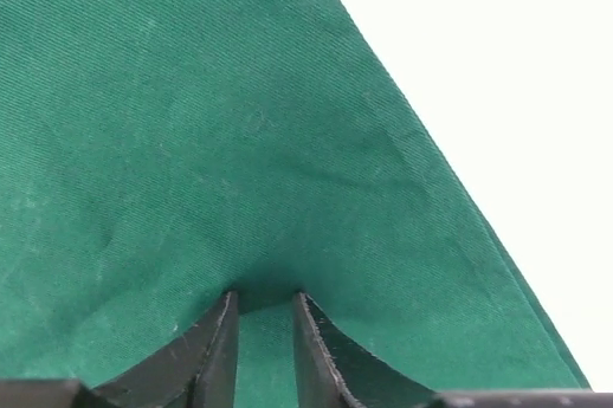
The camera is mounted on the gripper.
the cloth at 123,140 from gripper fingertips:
2.6 in
